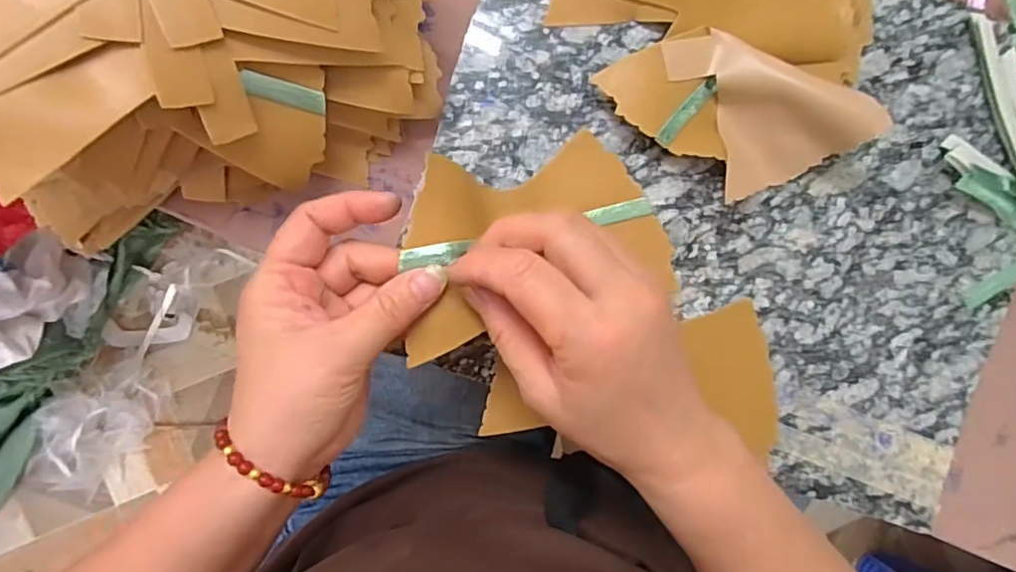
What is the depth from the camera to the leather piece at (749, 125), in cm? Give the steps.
Edges: (594, 78), (891, 125)
Real size across the line of sight: about 15.9 cm
Apparent size = sqrt((891 - 594)^2 + (125 - 78)^2) = 301 px
Focal length: about 580 px
Depth = focal length * real size / apparent size = 580 * 15.9 / 301 = 30.6 cm
